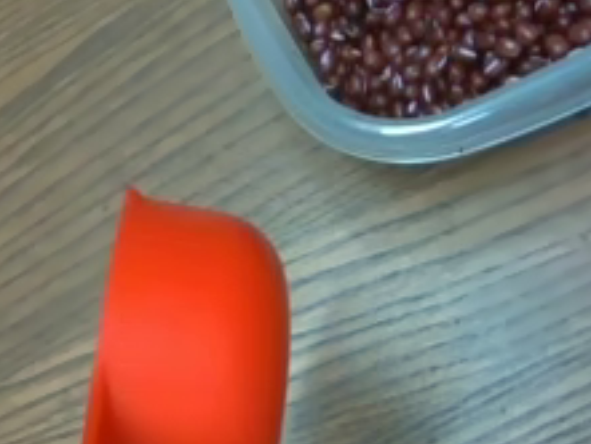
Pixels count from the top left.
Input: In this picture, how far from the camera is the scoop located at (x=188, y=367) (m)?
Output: Estimated at 0.120 m.
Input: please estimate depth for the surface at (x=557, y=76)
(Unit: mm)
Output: The camera is 240 mm from the surface at (x=557, y=76).
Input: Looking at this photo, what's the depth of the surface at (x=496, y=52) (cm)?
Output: I'd estimate 27.3 cm.
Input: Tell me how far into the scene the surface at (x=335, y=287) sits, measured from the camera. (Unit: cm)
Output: About 31.2 cm.
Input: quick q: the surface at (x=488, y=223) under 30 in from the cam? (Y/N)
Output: Y.
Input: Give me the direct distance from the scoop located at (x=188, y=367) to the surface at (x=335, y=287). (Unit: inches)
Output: Close to 7.6 in.
